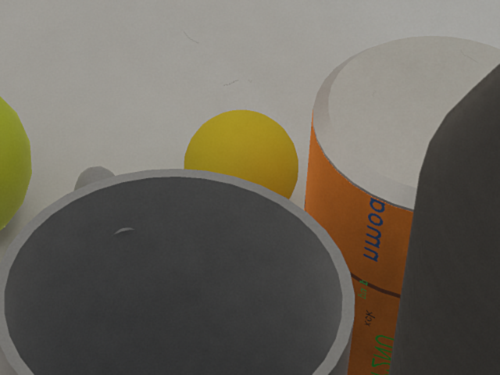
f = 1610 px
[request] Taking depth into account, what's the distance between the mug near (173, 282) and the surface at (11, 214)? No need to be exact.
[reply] As the crow flies, the mug near (173, 282) to the surface at (11, 214) is 0.11 m.
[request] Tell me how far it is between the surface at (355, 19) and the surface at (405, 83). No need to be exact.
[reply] In the real scene, the surface at (355, 19) and the surface at (405, 83) are separated by 0.20 m, point to point.
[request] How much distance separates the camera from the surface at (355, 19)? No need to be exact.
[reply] The z-distance from the camera to the surface at (355, 19) is 0.65 m.
